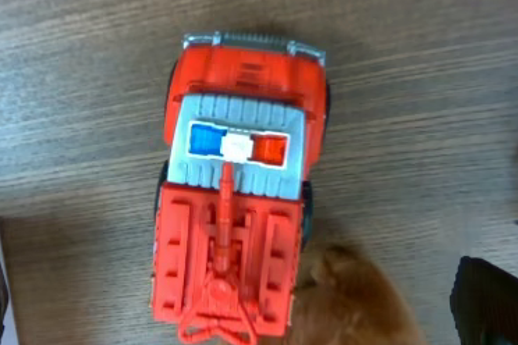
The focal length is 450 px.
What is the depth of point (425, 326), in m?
0.212
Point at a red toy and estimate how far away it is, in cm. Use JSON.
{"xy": [247, 105], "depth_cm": 13.6}
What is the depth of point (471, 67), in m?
0.194
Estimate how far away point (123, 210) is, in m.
0.213
